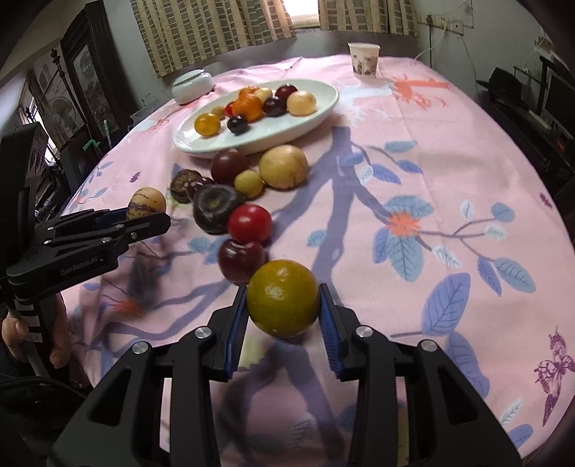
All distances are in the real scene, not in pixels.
Input: What's the straight distance from the spot at x=347, y=347 over to the spot at x=452, y=297? No need to be exact. Use a full sentence.
Output: The distance separating the spot at x=347, y=347 and the spot at x=452, y=297 is roughly 9 centimeters.
Input: Ranking the spot at x=379, y=88 and the spot at x=452, y=297 by distance from the camera, which comes out farther? Use a full sentence.
Output: In this photo, of the spot at x=379, y=88 and the spot at x=452, y=297, the more distant one is the spot at x=379, y=88.
Input: How much distance separates the camera from the spot at x=433, y=219? No need to be exact. Use a full sentence.
Output: The camera sees the spot at x=433, y=219 at a depth of 14 centimeters.
Input: Is the spot at x=176, y=158 nearer the camera than the spot at x=112, y=342 is?
Output: no
Input: the depth at the spot at x=347, y=347? No need to be exact. Use a full sentence.
Output: The spot at x=347, y=347 appears at a camera distance of 7 centimeters.
Input: Range to the spot at x=452, y=272? No need to be exact. Use a full sentence.
Output: From where the picture was taken, the spot at x=452, y=272 is about 11 centimeters away.
